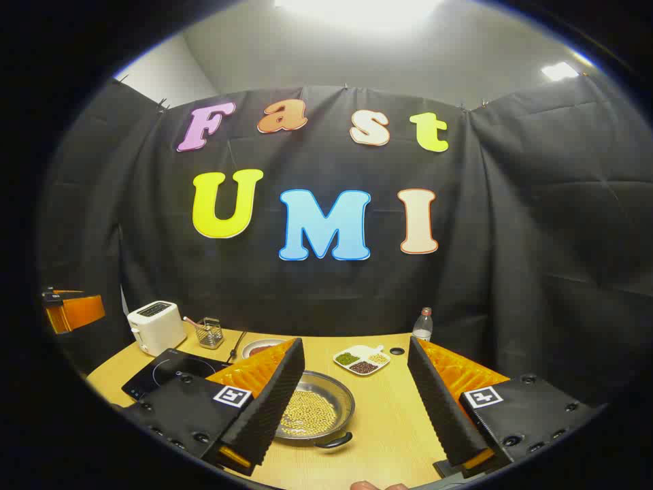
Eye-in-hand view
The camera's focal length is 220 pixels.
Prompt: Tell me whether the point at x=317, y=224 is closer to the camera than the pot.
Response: No

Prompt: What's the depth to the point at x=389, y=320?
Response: The point at x=389, y=320 sits 0.849 m from the camera.

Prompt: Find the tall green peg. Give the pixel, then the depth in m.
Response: I can't tell, because I don't see any tall green peg.

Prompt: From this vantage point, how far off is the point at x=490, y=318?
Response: The estimated depth of the point at x=490, y=318 from the camera is 0.672 m.

